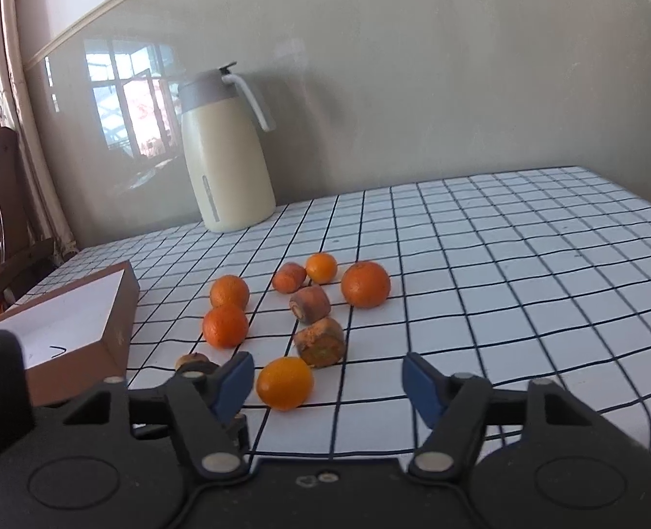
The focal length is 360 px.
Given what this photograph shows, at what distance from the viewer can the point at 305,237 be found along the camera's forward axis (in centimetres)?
50.3

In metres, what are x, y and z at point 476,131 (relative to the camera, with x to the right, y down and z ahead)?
(0.276, -0.246, 0.596)

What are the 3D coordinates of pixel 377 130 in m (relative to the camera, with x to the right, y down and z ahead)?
(0.093, -0.245, 0.626)

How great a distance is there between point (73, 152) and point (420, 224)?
2.755 feet

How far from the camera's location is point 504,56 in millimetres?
524

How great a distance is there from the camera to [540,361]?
0.666 feet

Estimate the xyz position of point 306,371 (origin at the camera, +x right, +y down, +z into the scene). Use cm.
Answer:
(-1.2, 6.7, 22.1)

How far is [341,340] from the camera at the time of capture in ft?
0.809

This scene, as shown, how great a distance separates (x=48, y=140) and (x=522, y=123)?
1120mm

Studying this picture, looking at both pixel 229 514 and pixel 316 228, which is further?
pixel 316 228

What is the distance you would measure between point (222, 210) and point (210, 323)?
32.6cm

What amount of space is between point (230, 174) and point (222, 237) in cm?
10.4

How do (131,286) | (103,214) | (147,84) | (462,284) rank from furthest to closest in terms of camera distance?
(103,214)
(147,84)
(131,286)
(462,284)

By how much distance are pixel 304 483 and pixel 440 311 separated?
252 millimetres

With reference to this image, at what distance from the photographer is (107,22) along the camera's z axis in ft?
1.880

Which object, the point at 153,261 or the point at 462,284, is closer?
the point at 462,284

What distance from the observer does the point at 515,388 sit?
0.191 metres

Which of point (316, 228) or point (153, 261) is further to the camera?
point (153, 261)

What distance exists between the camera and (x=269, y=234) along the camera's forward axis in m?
0.548

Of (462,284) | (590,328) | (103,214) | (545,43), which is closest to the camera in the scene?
(590,328)

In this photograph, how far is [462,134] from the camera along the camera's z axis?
1.981 ft

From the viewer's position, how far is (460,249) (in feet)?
1.225

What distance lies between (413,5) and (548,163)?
15.44 inches
